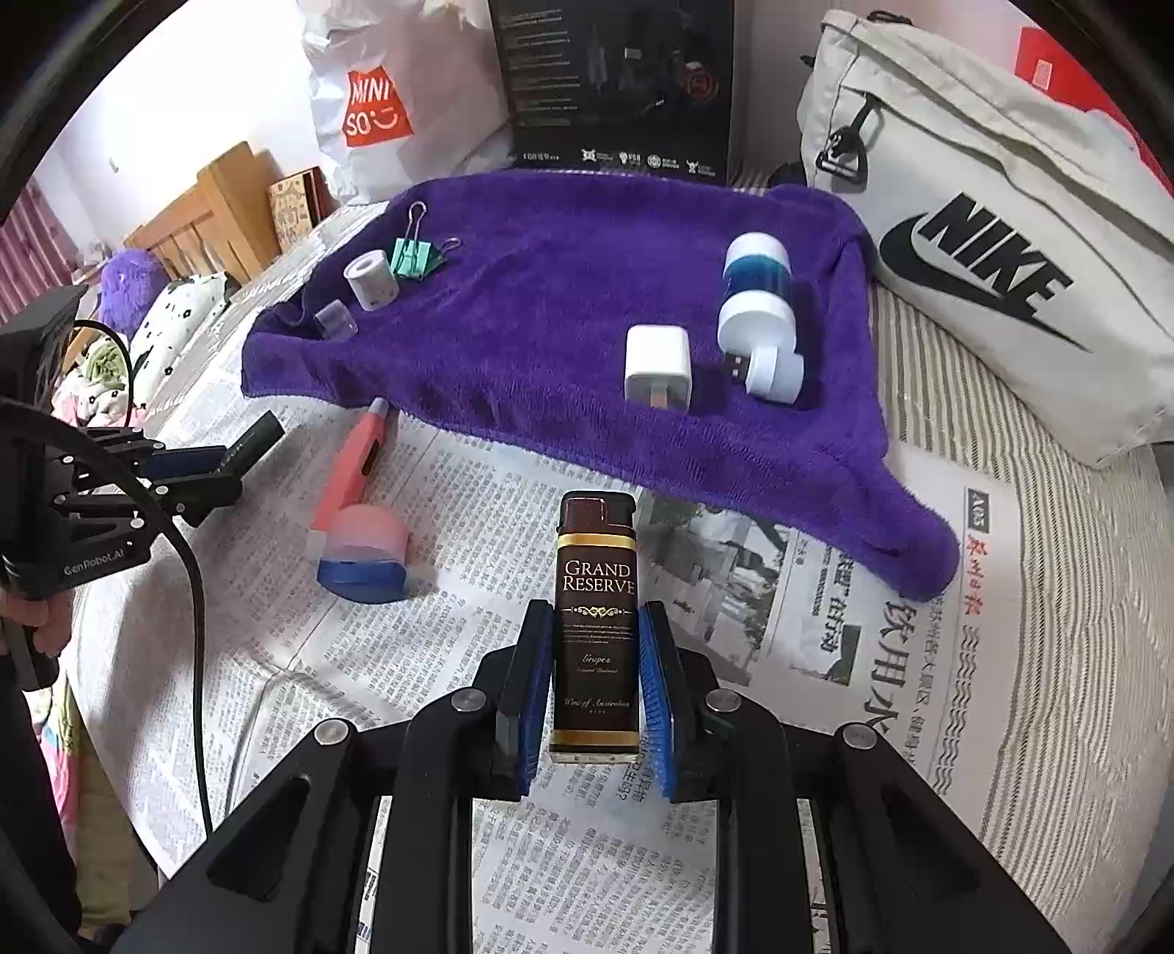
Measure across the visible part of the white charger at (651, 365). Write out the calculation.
Actual size ≈ 2.5 cm
Edges: (625, 364), (691, 369)
Apparent size = √((691 − 625)² + (369 − 364)²) = 66 px
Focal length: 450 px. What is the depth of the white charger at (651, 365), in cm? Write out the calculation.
Distance = focal length × actual size / apparent size = 450 × 2.5 / 66 = 17.0 cm
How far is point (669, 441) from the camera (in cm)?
14.7
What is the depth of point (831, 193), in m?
0.21
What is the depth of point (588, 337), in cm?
21.5
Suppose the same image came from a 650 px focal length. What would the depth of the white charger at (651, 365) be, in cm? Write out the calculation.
Distance = focal length × actual size / apparent size = 650 × 2.5 / 66 = 24.6 cm
